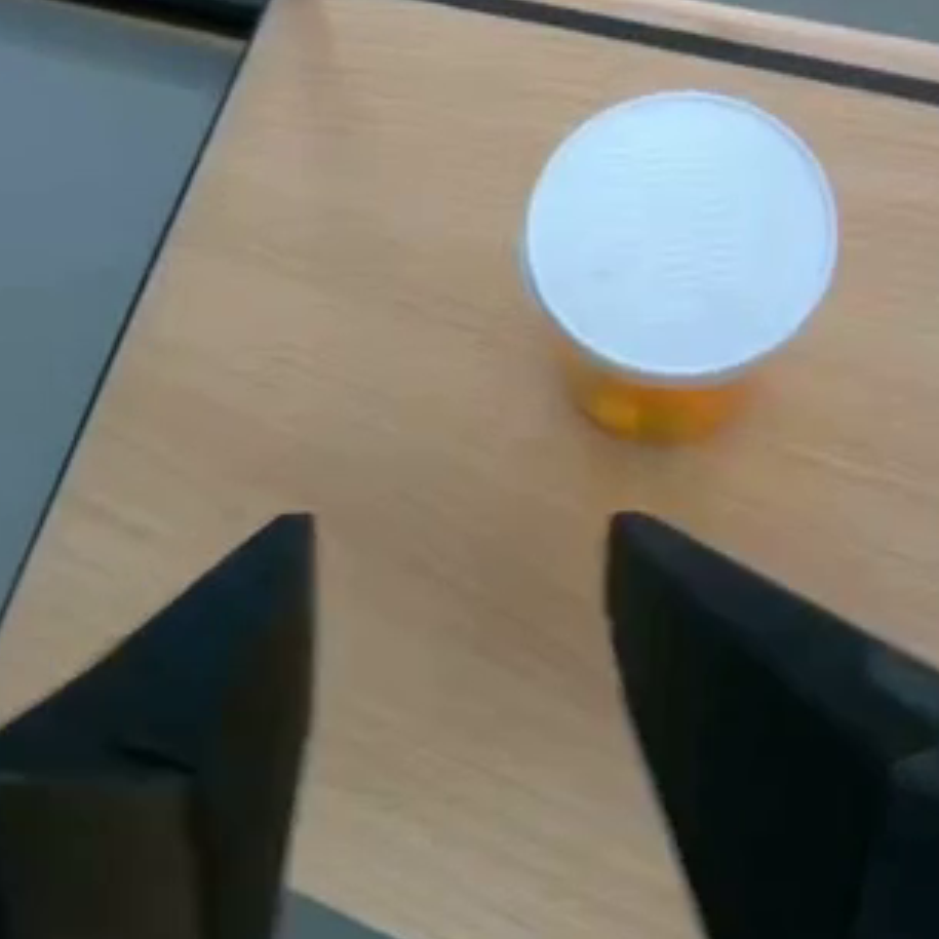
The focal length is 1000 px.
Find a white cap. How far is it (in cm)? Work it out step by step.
Pixel: (685, 217)
Opposite edges: (575, 341), (786, 130)
Apparent span = sqrt((786 - 575)**2 + (341 - 130)**2) = 298 px
True span ~ 4.4 cm
Depth = focal length * true span / apparent span = 1000 * 4.4 / 298 = 14.8 cm
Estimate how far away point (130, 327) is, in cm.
23.8
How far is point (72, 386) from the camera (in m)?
0.288
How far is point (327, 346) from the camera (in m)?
0.226
